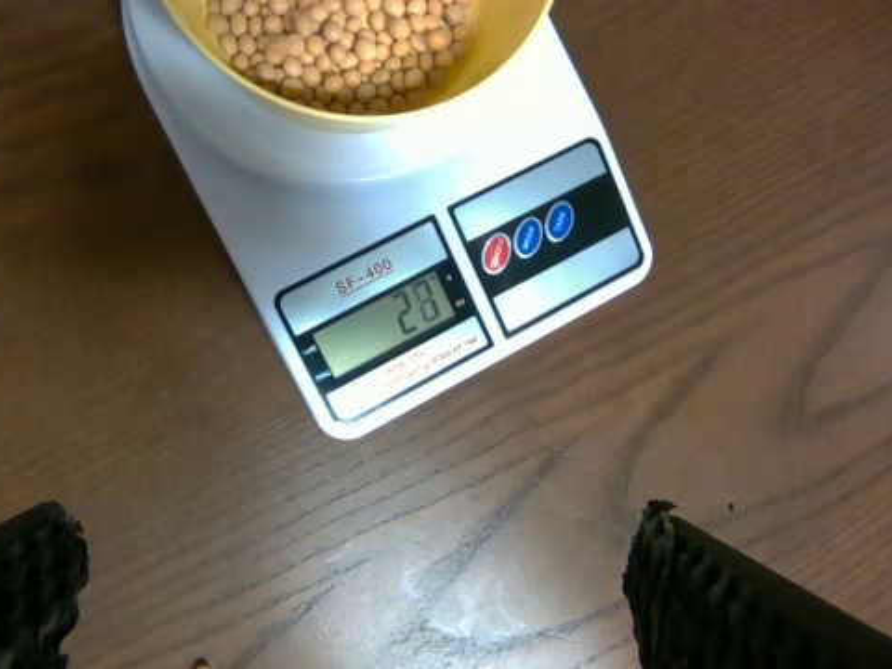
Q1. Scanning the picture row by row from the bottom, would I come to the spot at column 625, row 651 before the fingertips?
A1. yes

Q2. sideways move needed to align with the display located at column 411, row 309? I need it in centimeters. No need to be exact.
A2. right 2 cm

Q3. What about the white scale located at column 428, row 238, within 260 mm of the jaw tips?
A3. yes

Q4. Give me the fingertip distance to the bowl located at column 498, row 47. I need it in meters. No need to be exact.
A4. 0.15 m

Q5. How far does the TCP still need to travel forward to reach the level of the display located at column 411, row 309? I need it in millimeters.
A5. 137 mm

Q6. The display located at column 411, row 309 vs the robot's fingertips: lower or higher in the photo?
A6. higher

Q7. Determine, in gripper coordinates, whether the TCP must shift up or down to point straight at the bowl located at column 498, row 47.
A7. up

